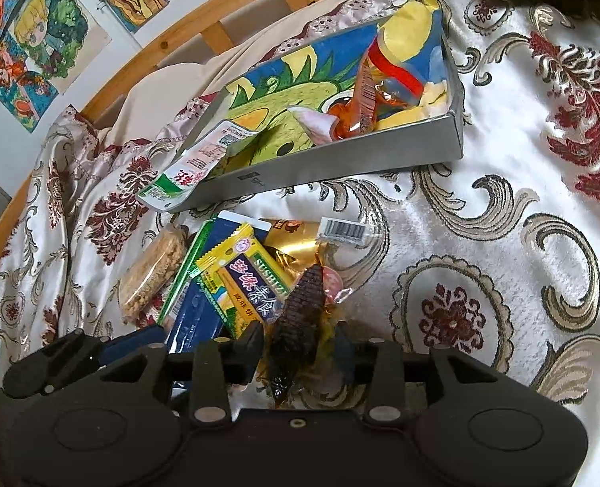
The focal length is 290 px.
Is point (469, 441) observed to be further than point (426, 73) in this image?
No

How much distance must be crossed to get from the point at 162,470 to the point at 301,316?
0.11 meters

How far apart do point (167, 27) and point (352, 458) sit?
2.590ft

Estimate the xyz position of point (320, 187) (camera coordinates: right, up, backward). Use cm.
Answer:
(1.5, 4.2, -22.1)

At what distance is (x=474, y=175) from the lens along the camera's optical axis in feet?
0.57

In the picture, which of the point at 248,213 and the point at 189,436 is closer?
the point at 189,436

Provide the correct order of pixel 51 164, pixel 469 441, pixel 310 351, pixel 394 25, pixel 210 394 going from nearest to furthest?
1. pixel 469 441
2. pixel 210 394
3. pixel 310 351
4. pixel 394 25
5. pixel 51 164

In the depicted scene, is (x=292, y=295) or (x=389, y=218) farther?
(x=389, y=218)

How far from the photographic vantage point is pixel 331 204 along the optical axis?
0.21 meters

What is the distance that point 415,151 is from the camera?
0.563ft

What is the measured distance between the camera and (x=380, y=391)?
0.206 ft

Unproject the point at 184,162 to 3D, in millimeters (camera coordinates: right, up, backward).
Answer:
(-126, 90, -300)

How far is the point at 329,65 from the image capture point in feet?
1.10

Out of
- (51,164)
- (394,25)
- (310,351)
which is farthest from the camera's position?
(51,164)

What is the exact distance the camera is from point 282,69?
385 mm

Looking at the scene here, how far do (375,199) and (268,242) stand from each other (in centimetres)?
7.7

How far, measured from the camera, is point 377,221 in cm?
18.7

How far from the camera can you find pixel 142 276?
0.839 feet

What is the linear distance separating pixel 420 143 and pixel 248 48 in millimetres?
442

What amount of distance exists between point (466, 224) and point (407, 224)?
1.50 inches

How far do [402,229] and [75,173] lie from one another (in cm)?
64.3

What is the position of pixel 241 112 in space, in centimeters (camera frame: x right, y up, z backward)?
(-8.7, 19.9, -41.2)

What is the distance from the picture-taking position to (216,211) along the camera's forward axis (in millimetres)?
295
